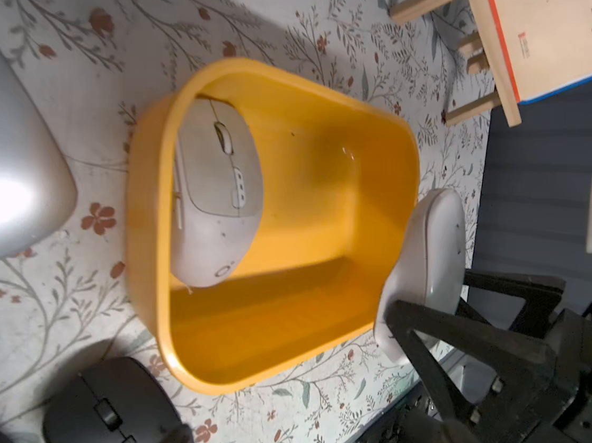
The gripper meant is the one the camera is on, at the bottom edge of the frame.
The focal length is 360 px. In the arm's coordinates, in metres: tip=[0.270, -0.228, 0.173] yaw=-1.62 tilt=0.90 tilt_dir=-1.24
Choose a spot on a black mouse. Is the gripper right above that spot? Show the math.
Black mouse: at (113, 414)
Going straight down, the gripper lands at: (148, 335)
Offset right in the picture ≈ -0.003 m
Offset up in the picture ≈ -0.054 m
Picture right, in the arm's axes = (cos(yaw), sin(yaw)) = (cos(-1.62), sin(-1.62)) = (-0.049, -0.999)
Picture up, in the arm's axes = (-sin(yaw), cos(yaw)) = (0.999, -0.049)
Move = offset right · picture right + offset up · picture up = -0.003 · (-0.049, -0.999) + (-0.054) · (0.999, -0.049) = (-0.054, 0.006) m
New position = tip + move = (0.270, -0.228) + (-0.054, 0.006) = (0.216, -0.222) m
Distance to move = √((-0.054)² + 0.006²) = 0.054 m
Lined up (within 0.02 m)? 0.054 ≥ 0.02, so no
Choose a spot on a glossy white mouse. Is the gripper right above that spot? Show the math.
Glossy white mouse: at (219, 178)
Going straight down, the gripper lands at: (148, 335)
Offset right in the picture ≈ 0.051 m
Offset up in the picture ≈ 0.063 m
Picture right, in the arm's axes = (cos(yaw), sin(yaw)) = (cos(-1.62), sin(-1.62)) = (-0.049, -0.999)
Picture up, in the arm's axes = (-sin(yaw), cos(yaw)) = (0.999, -0.049)
Move = offset right · picture right + offset up · picture up = 0.051 · (-0.049, -0.999) + 0.063 · (0.999, -0.049) = (0.060, -0.054) m
New position = tip + move = (0.270, -0.228) + (0.060, -0.054) = (0.330, -0.282) m
Distance to move = √(0.060² + (-0.054)²) = 0.081 m
Lined up (within 0.02 m)? 0.081 ≥ 0.02, so no
